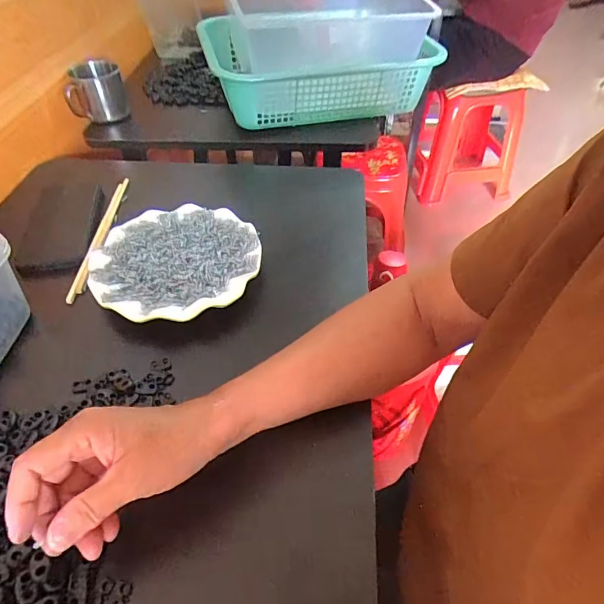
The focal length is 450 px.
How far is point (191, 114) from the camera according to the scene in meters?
0.855

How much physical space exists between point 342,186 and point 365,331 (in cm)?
33.2

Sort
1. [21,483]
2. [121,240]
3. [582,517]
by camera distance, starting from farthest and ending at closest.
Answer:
[121,240] → [21,483] → [582,517]

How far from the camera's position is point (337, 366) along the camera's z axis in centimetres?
35.2

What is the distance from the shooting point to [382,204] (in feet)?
4.263

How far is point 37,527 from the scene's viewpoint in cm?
26.5

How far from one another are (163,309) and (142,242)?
114 millimetres

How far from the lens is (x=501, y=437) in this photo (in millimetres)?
276

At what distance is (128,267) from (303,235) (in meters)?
0.210

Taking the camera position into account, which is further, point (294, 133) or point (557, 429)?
point (294, 133)

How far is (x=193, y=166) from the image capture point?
67.6cm

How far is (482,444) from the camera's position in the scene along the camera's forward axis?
29.9 centimetres

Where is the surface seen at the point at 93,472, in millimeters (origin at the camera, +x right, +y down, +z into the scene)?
(-142, 116, 302)

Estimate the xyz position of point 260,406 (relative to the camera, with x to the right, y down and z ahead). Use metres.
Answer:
(-0.030, 0.076, 0.323)

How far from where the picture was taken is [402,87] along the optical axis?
74.1cm

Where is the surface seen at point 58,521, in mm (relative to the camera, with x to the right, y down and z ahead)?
(-143, 129, 262)

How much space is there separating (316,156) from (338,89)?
10.9cm

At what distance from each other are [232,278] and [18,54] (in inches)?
19.28

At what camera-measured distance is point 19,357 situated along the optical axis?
1.498 ft

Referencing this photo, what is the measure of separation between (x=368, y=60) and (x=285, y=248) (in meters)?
0.538

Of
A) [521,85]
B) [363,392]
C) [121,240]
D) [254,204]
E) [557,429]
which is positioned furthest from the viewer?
[521,85]

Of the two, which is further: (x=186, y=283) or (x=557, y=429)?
(x=186, y=283)

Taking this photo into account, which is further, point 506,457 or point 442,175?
point 442,175
